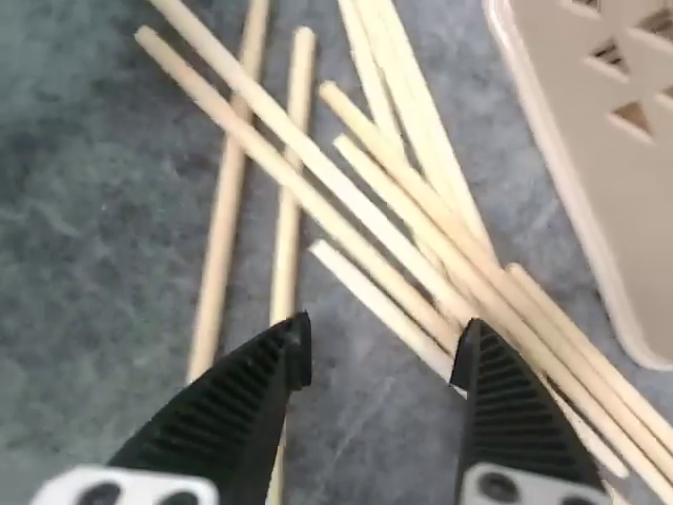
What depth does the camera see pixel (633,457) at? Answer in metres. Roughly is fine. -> 0.16 m
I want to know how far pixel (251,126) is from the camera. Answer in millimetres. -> 139 mm
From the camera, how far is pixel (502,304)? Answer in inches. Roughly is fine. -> 6 in
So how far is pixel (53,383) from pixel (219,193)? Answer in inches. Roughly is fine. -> 3 in
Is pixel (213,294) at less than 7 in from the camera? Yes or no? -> yes
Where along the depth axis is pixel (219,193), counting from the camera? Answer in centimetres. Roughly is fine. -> 14 cm
